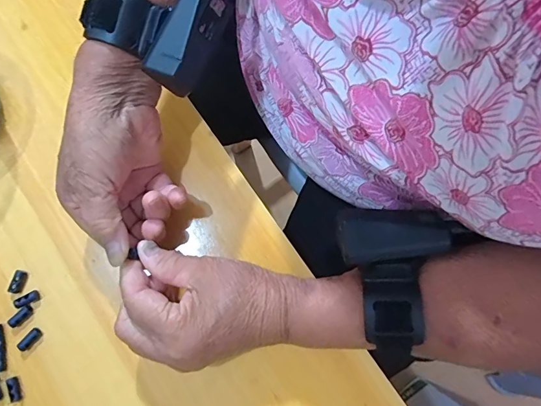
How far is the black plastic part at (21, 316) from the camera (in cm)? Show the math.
Endpoints: (10, 327), (31, 306)
Real span ≈ 2.3 cm
Apparent span = √((31 − 10)² + (327 − 306)²) = 30 px
Focal length ≈ 390 px
Distance from the camera = focal length × real span ÷ apparent span = 390 × 2.3 ÷ 30 = 29.9 cm
